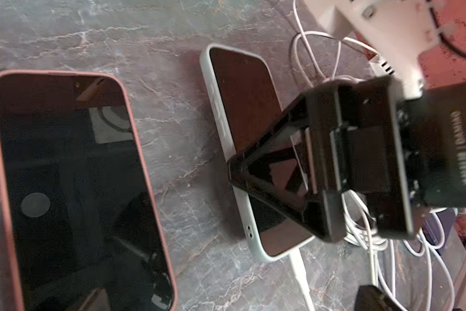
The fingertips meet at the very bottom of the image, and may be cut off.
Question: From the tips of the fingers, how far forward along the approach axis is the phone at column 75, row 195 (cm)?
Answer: 6.6 cm from the fingertips.

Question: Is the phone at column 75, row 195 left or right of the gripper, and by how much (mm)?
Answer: It's 87 mm to the left.

